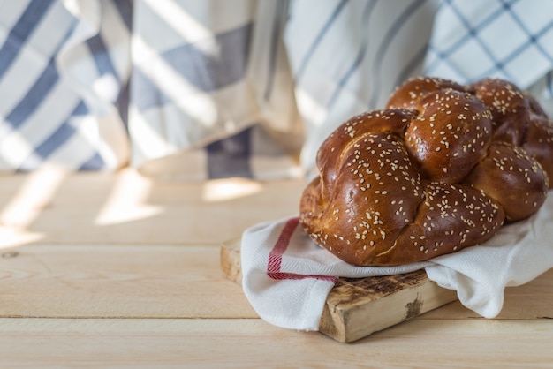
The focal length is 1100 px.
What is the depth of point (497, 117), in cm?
93.6
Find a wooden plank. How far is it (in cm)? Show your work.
Location: (362, 299)
Endpoints: (224, 273), (456, 299)
Size in the image = √((456 − 224)² + (299 − 273)²) = 233 px
Real size ≈ 17.6 cm
Distance from the camera = focal length × real size / size in the image = 1100 × 17.6 / 233 = 83.1 cm
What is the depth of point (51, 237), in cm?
104.8
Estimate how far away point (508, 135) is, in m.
0.940
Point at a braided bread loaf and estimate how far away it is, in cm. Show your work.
Location: (428, 173)
Endpoints: (301, 222), (552, 124)
Size in the image = √((552 − 301)² + (222 − 124)²) = 269 px
Real size ≈ 21.5 cm
Distance from the camera = focal length × real size / size in the image = 1100 × 21.5 / 269 = 87.9 cm
